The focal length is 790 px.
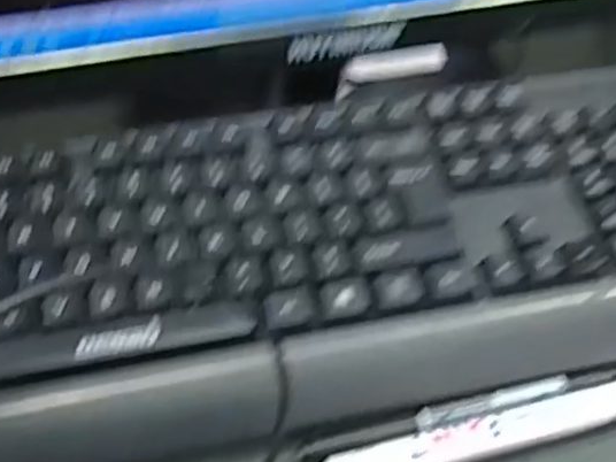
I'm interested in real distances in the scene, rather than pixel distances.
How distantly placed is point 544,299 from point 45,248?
222 millimetres

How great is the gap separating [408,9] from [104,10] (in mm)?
146

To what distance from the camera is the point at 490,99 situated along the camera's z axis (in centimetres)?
40.7

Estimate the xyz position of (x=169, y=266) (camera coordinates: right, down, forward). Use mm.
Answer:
(-59, 15, 350)

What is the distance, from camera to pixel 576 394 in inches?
13.12

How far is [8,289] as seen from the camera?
1.147ft

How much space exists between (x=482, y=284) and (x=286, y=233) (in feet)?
0.296

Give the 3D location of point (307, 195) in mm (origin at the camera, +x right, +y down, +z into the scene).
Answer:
(1, -17, 369)

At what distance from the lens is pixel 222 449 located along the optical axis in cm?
32.9

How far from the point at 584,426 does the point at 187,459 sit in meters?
0.163

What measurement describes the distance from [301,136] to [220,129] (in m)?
0.040

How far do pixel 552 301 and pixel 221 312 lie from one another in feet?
0.481

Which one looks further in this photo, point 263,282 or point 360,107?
point 360,107

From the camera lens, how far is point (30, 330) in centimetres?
33.5

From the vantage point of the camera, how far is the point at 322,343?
1.113 feet

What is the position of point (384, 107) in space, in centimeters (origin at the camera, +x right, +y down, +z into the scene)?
(4.0, -6.4, 40.3)

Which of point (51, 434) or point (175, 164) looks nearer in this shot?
point (51, 434)

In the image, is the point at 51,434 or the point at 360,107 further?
the point at 360,107

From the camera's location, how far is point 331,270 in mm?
348

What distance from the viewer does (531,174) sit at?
1.251 ft

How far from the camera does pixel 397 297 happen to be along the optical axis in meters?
0.344
